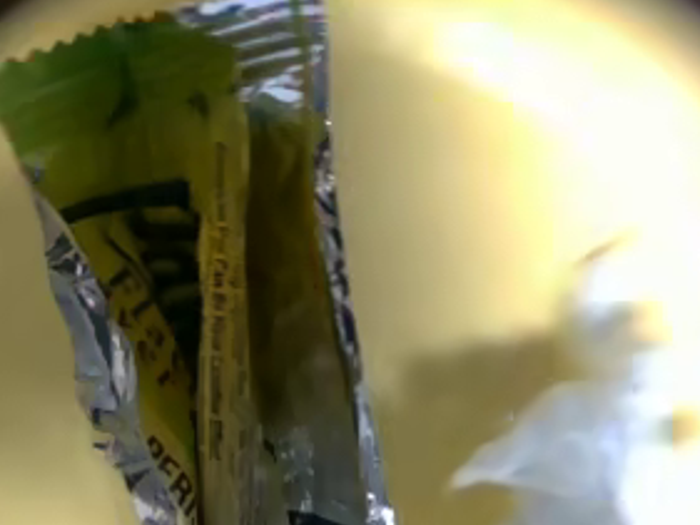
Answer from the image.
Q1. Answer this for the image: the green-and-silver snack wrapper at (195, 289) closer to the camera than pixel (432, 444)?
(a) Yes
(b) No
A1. (a)

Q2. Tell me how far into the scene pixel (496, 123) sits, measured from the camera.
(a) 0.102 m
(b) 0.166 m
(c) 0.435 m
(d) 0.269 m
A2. (b)

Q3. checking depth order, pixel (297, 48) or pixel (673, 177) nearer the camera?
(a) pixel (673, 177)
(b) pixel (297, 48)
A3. (b)

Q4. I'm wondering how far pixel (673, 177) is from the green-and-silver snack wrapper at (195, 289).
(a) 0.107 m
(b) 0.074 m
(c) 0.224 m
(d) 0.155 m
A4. (a)

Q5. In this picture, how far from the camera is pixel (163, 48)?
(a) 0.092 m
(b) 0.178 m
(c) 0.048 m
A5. (a)

